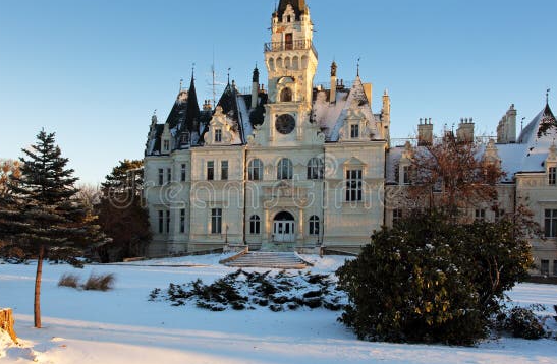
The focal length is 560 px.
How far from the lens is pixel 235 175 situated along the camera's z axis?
45.9 m

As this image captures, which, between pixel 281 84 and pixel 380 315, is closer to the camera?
pixel 380 315

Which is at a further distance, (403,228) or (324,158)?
(324,158)

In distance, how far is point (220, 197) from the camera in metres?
46.1

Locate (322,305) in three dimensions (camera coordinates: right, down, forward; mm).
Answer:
(1508, 4277, 19352)

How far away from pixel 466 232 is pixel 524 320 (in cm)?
279

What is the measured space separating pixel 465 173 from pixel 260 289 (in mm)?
19388

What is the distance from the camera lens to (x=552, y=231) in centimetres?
4221

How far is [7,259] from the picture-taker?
4007 centimetres

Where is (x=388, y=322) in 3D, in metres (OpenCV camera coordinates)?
(2.71, 3.48, 13.88)

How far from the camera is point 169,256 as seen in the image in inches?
1713

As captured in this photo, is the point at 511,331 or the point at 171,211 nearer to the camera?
the point at 511,331

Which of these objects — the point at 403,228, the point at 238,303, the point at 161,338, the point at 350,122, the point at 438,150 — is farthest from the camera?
the point at 350,122

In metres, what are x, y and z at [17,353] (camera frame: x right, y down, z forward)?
(-4.74, 3.12, 10.01)

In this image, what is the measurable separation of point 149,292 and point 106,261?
28.4 meters

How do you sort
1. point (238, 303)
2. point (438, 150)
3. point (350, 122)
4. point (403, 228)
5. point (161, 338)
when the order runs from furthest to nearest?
1. point (350, 122)
2. point (438, 150)
3. point (238, 303)
4. point (403, 228)
5. point (161, 338)

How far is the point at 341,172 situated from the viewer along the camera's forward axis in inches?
1732

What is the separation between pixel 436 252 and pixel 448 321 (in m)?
1.71

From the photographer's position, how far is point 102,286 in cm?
2274

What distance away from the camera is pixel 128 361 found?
1031 cm

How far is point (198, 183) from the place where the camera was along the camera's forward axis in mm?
46536

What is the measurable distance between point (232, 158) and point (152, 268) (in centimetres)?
1497

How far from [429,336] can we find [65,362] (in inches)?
343
